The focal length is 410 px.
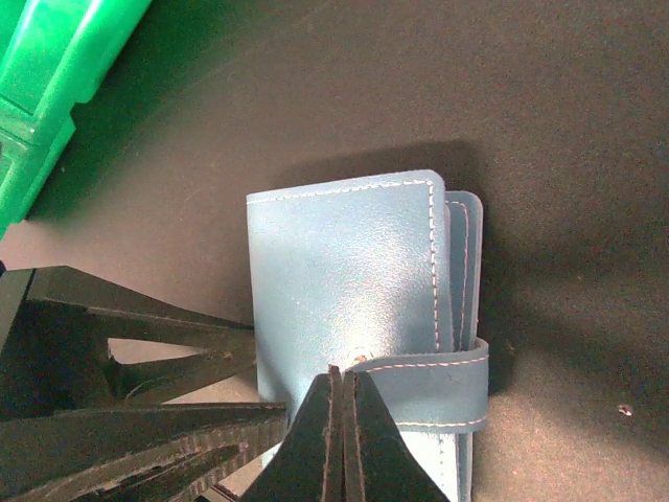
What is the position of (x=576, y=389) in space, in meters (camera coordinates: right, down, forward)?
(0.064, 0.036, 0.105)

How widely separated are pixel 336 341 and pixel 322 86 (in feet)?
0.278

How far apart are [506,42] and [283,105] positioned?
76 millimetres

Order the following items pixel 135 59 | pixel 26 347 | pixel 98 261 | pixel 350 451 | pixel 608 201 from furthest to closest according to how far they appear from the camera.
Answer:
pixel 98 261
pixel 135 59
pixel 26 347
pixel 608 201
pixel 350 451

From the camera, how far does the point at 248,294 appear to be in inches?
6.60

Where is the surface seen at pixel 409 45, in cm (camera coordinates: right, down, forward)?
(2.4, -6.2, 12.1)

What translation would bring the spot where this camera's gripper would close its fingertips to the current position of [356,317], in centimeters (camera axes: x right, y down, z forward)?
(0.5, -1.5, 2.1)

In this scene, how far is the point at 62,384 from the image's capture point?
0.137m

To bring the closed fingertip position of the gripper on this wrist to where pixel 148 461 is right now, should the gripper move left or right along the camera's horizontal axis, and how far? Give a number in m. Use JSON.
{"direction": "left", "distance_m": 0.049}

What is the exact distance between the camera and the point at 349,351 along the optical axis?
11.8 centimetres

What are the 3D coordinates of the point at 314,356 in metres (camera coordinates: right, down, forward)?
(-0.005, 0.032, 0.126)

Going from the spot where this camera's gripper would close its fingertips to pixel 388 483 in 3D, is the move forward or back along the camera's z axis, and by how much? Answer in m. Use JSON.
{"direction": "back", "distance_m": 0.045}

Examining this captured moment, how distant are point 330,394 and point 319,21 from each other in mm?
121

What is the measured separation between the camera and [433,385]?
0.101m

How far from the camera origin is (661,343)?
9.5cm

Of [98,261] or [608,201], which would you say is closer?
[608,201]

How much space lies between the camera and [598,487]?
10.4 centimetres

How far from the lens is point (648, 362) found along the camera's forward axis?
0.316 feet

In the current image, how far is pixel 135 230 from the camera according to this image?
0.682 feet

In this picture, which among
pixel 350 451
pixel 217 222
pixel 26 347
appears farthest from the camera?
pixel 217 222

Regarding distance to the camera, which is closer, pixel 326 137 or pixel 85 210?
pixel 326 137

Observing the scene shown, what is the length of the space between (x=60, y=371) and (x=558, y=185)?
0.531ft

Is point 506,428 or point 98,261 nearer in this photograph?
point 506,428

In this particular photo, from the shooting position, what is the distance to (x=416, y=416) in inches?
4.01

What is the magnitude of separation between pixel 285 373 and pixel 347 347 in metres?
0.027

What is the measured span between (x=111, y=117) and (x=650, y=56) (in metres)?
0.222

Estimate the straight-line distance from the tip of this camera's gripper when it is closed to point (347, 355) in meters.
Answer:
0.024
